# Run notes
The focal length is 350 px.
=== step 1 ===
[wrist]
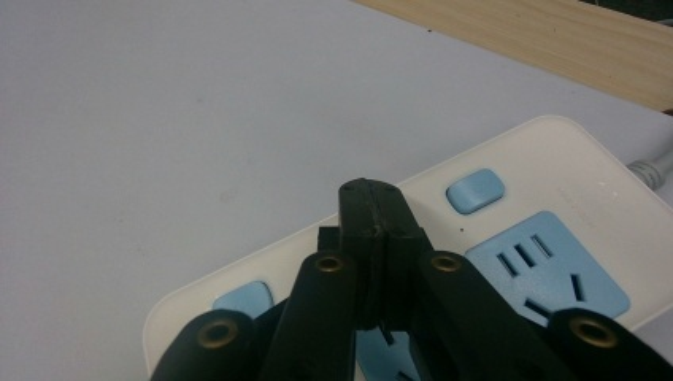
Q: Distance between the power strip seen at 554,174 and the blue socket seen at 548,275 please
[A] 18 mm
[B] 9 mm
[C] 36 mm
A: [C]
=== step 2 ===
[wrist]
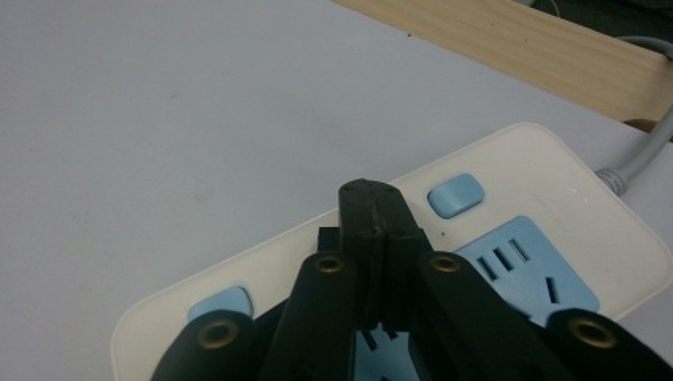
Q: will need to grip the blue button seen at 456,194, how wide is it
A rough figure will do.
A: 11 mm
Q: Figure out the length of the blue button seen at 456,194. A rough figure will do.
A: 18 mm
